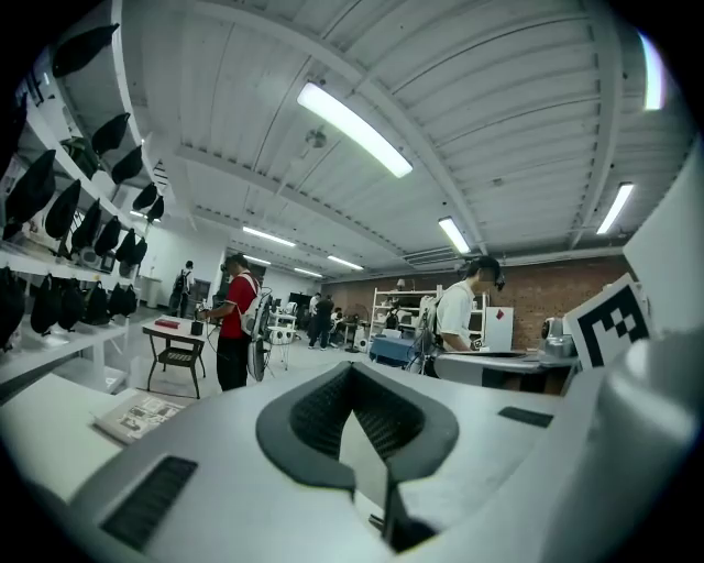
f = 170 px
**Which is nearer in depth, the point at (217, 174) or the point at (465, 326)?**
The point at (465, 326).

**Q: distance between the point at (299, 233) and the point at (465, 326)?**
Approx. 4.00 meters.

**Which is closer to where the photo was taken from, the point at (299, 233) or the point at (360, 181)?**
The point at (360, 181).

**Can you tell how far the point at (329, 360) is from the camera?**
Approx. 3.58 meters.

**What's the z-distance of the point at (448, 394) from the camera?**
Approx. 0.06 meters.

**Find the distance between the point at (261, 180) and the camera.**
Approx. 2.07 meters.

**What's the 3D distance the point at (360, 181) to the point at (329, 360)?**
Approx. 3.56 meters.

